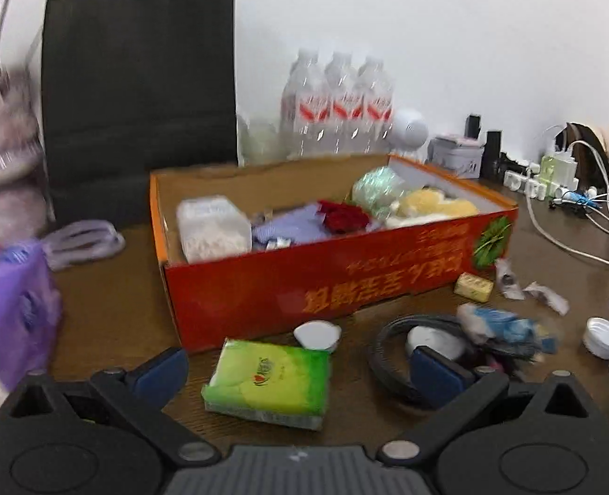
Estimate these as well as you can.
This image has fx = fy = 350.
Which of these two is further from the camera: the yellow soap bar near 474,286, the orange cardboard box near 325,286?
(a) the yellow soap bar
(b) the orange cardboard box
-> a
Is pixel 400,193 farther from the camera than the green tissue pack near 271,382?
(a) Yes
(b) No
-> a
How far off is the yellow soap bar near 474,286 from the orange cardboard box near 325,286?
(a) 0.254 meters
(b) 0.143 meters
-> b
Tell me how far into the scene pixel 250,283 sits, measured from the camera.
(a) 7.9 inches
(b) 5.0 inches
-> a
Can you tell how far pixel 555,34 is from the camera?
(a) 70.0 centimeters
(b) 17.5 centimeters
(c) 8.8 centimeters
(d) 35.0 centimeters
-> a
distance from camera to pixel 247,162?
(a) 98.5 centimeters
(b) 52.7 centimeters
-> b
